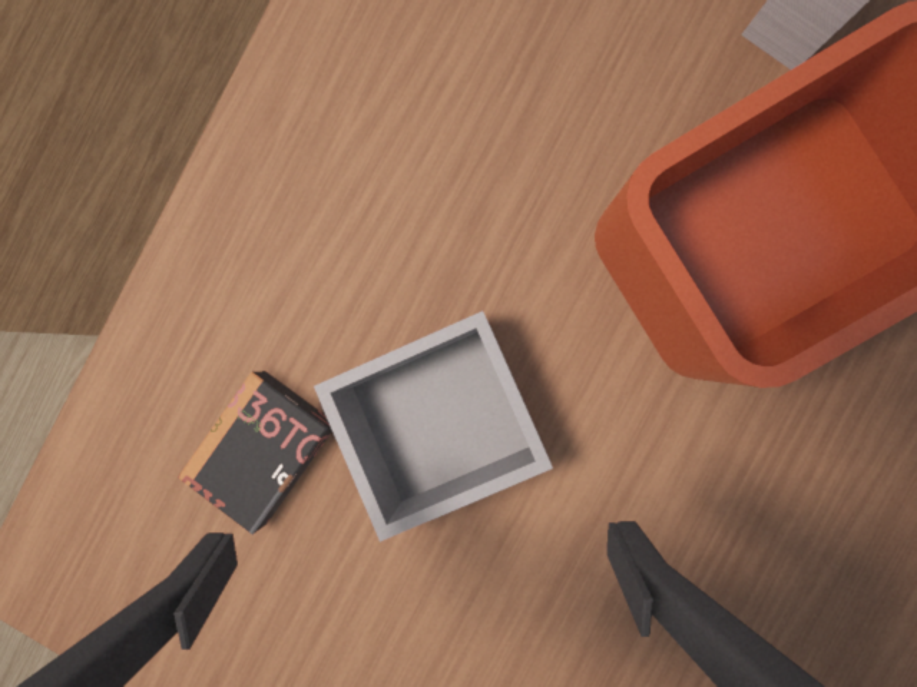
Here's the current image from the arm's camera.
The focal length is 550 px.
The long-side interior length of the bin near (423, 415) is 0.06 metres.
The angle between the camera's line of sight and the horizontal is 86 deg.
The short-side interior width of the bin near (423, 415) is 0.06 metres.
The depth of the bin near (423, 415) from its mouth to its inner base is 0.04 metres.
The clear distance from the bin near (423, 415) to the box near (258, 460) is 0.01 metres.
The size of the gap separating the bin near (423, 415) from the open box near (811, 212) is 0.06 metres.
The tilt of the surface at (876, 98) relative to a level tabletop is 90 deg.
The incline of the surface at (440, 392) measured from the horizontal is 0 deg.
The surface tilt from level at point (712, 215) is 0 deg.
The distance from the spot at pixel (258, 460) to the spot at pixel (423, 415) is 0.08 metres.
